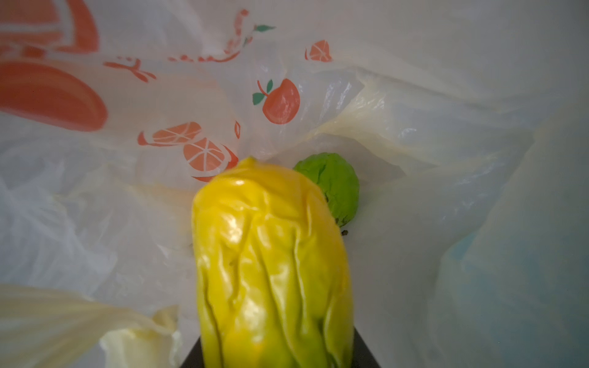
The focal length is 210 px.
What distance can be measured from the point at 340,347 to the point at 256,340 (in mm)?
25

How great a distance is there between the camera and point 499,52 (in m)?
0.253

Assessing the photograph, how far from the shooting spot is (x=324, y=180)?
0.181m

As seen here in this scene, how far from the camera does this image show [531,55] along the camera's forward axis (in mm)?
244

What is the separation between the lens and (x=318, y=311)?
61 mm

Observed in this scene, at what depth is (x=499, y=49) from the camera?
255 millimetres

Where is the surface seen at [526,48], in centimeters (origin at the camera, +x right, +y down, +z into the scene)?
(28.9, -16.5, 24.8)

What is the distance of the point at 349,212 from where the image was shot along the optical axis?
7.45 inches

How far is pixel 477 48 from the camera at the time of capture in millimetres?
261

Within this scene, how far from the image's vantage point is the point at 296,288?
0.061 m

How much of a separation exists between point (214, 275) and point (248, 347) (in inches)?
0.84

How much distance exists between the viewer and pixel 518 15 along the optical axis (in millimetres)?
265

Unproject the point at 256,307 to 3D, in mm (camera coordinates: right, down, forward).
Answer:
(-8, 30, 59)

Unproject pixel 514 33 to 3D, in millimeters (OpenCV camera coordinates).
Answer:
(286, -189, 258)
